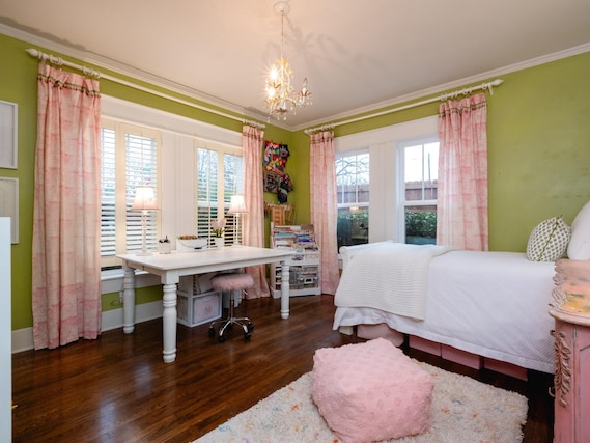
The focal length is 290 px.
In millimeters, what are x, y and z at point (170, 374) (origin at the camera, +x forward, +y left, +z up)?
(1993, 858, -1053)

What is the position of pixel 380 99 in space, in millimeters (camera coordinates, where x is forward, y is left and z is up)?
(3594, -1072, 1539)

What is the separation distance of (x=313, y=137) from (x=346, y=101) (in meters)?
0.77

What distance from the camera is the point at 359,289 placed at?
250cm

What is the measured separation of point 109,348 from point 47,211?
124 centimetres

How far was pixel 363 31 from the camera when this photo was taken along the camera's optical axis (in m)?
2.29

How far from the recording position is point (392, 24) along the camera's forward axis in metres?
2.20

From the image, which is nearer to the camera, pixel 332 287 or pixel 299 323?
pixel 299 323

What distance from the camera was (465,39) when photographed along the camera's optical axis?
238 centimetres

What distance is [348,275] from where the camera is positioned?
2585mm

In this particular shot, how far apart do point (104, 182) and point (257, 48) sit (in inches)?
75.4

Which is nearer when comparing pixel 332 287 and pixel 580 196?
pixel 580 196

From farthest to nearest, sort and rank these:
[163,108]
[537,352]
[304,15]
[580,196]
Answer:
1. [163,108]
2. [580,196]
3. [304,15]
4. [537,352]

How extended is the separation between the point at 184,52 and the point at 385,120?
2.45 metres

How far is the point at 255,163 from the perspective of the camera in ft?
13.0

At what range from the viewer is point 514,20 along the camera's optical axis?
2.14m

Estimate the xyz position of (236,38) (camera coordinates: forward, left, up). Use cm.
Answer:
(239, 48, 152)

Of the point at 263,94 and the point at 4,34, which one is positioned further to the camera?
the point at 263,94

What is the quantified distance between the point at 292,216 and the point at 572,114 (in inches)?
135

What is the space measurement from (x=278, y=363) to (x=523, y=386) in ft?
5.27

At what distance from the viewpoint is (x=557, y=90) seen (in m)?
2.60

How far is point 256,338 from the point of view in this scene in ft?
8.45

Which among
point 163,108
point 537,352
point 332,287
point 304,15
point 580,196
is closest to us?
point 537,352
